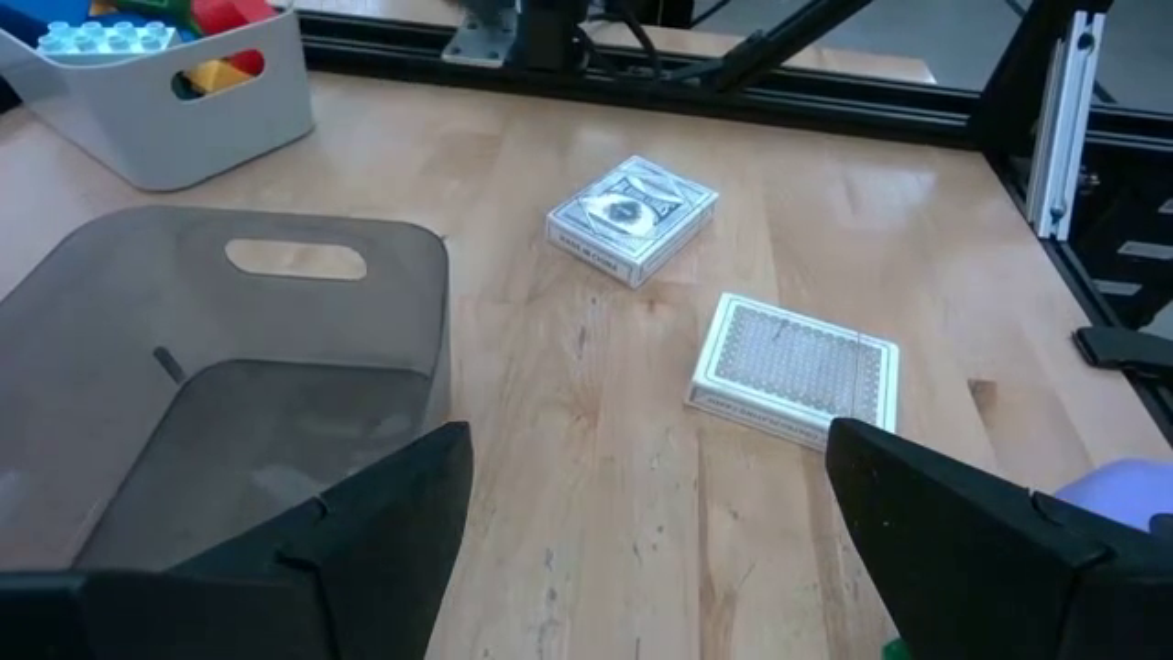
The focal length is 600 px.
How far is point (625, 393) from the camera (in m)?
0.285
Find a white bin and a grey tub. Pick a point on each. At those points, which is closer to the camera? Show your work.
White bin: pixel (175, 101), depth ≈ 33.5 cm
Grey tub: pixel (219, 384), depth ≈ 27.0 cm
Compare the depths: 27.0 < 33.5
Answer: grey tub
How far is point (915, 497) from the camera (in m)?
0.081
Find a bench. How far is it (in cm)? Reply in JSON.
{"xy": [605, 457], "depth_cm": 26.1}
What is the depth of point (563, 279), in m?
0.336
